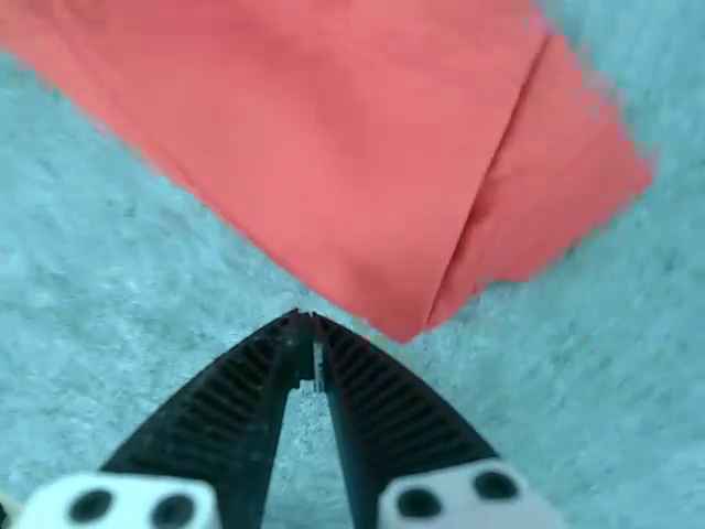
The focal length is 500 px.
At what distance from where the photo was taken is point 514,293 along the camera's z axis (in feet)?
0.60

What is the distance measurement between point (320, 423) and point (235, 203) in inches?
3.79

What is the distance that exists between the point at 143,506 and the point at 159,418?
0.02 meters

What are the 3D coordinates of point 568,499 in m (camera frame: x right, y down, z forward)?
(0.101, 0.109, 0.226)

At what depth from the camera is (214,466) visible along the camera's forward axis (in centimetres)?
8.3

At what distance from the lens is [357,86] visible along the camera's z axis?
0.501ft

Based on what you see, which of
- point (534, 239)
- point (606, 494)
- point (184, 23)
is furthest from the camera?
point (606, 494)

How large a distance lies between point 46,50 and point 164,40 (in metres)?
0.04

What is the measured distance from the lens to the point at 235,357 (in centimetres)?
11.0

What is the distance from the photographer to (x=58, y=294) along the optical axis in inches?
7.01

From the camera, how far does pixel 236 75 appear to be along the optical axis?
0.15 metres

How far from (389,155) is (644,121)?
0.08 metres

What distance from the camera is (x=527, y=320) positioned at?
7.36 inches

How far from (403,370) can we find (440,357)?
3.49 inches

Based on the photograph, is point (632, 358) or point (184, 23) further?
point (632, 358)

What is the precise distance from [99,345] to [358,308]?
9.7 centimetres

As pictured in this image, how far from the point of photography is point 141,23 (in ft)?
0.47

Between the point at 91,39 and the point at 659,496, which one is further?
the point at 659,496

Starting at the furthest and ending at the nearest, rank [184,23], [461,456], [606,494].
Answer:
[606,494] → [184,23] → [461,456]

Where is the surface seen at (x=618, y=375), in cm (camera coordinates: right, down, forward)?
(10.8, 4.6, 19.9)

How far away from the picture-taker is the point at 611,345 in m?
0.19

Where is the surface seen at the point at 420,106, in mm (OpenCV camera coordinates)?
(23, -47, 156)
